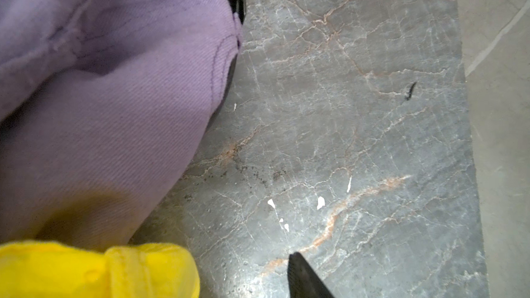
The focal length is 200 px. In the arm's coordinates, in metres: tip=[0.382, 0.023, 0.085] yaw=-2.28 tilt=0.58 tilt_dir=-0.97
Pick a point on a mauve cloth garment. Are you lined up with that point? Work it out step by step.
Mauve cloth garment: at (154, 22)
Where the gripper would land: (228, 220)
Offset right in the image ≈ -0.053 m
Offset up in the image ≈ 0.123 m
Image right, in the arm's axes = (cos(yaw), sin(yaw)) = (cos(-2.28), sin(-2.28)) = (-0.651, -0.759)
Image up, in the arm's axes = (-sin(yaw), cos(yaw)) = (0.759, -0.651)
Move = offset right × image right + offset up × image up = -0.053 × (-0.651, -0.759) + 0.123 × (0.759, -0.651) = (0.128, -0.040) m
Target = tip + move = (0.382, 0.023) + (0.128, -0.040) = (0.510, -0.017) m
Length of the move = √(0.128² + (-0.040)²) = 0.134 m
Lined up (within 0.02 m)? 0.134 ≥ 0.02, so no
